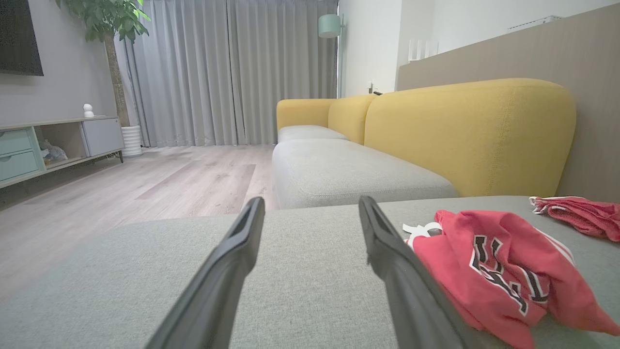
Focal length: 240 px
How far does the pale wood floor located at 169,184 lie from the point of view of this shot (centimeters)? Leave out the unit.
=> 185.9
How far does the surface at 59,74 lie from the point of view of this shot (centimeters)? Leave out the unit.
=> 214.4
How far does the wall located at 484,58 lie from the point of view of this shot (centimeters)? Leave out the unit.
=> 108.6
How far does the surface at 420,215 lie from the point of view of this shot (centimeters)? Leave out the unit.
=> 44.7
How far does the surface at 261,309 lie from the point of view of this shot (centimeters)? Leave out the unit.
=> 24.3
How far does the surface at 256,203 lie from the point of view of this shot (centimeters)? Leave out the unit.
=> 9.8
